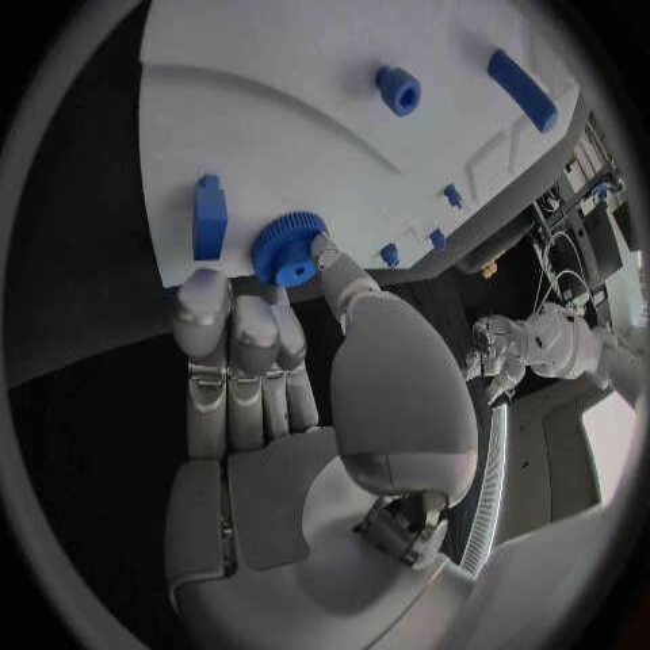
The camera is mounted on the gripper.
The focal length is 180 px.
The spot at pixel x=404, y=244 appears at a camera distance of 22.8 centimetres.
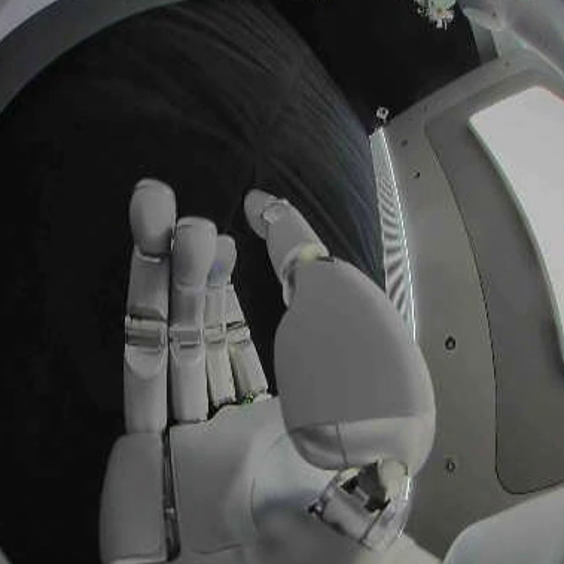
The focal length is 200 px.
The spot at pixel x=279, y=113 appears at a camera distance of 105.5 centimetres.
